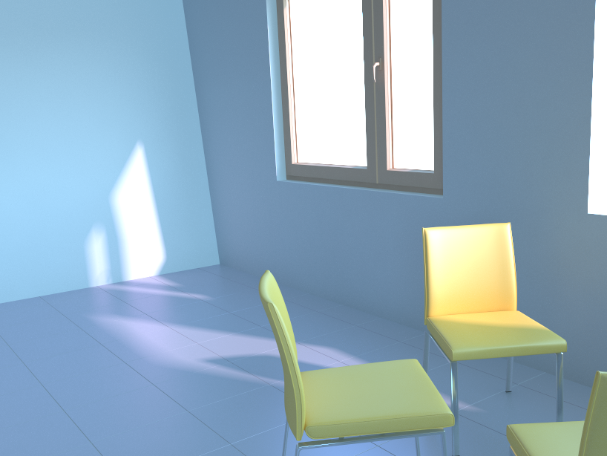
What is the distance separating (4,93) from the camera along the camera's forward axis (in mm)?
4369

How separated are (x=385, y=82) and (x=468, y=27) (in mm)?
645

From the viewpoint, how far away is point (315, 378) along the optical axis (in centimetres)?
195

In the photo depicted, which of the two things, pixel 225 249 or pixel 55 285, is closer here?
pixel 55 285

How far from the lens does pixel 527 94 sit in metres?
2.70

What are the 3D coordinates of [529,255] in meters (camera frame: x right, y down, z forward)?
(0.97, 0.12, 2.80)

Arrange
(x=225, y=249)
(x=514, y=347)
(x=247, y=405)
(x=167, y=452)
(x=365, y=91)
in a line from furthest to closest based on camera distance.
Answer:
(x=225, y=249)
(x=365, y=91)
(x=247, y=405)
(x=167, y=452)
(x=514, y=347)

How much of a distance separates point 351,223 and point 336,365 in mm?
1015

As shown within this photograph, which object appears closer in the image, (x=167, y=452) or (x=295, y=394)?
(x=295, y=394)

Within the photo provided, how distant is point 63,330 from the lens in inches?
148

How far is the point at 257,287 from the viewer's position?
445 centimetres

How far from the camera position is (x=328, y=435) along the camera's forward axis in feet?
5.48

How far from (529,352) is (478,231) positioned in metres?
0.55

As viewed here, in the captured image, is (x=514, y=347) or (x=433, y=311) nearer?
(x=514, y=347)

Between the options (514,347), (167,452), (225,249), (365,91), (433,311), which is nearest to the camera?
(514,347)

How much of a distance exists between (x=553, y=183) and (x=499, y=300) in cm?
55

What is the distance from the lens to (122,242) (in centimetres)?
479

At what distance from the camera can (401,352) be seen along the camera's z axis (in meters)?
3.14

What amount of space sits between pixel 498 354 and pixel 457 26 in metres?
1.56

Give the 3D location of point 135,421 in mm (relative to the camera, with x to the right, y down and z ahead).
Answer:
(-657, 756, 2563)

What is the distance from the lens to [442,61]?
10.0 feet

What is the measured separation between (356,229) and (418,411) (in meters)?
2.11

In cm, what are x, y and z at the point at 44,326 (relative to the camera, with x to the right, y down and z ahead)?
(-151, 57, 385)
